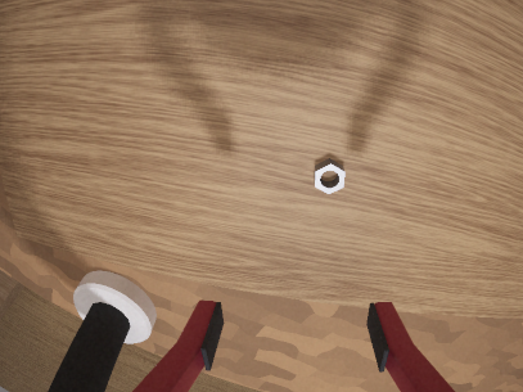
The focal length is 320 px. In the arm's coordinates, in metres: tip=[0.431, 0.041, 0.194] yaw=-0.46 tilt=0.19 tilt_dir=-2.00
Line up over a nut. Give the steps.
Nut: at (329, 184)
Where the gripper would land: (295, 196)
Gap right in the picture ≈ 0.023 m
Gap up in the picture ≈ 0.012 m
Picture right, in the arm's axes = (cos(yaw), sin(yaw)) = (cos(-0.46), sin(-0.46)) = (0.896, -0.444)
Picture up, in the arm's axes = (-sin(yaw), cos(yaw)) = (0.444, 0.896)
Move = gap right × picture right + gap up × picture up = 0.023 × (0.896, -0.444) + 0.012 × (0.444, 0.896) = (0.026, 0.001) m
Goal = tip + move = (0.431, 0.041) + (0.026, 0.001) = (0.457, 0.042) m
Distance to move = √(0.026² + 0.001²) = 0.026 m
Already lined up (within 0.02 m)? 0.026 ≥ 0.02, so no
